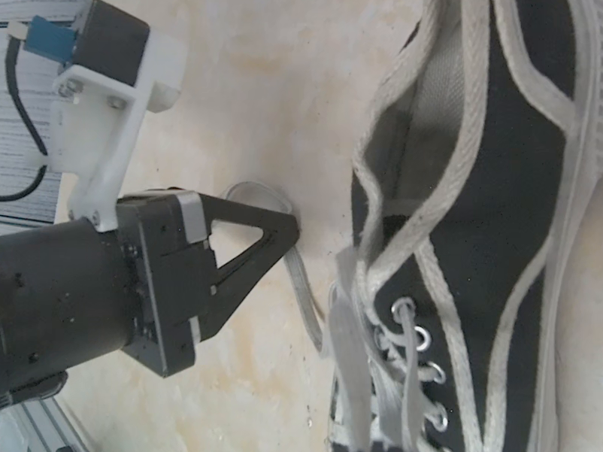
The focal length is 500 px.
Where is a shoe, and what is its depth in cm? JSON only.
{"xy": [499, 106], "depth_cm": 14.1}
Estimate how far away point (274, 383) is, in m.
0.29
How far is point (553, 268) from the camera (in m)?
0.16
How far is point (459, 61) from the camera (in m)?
0.15
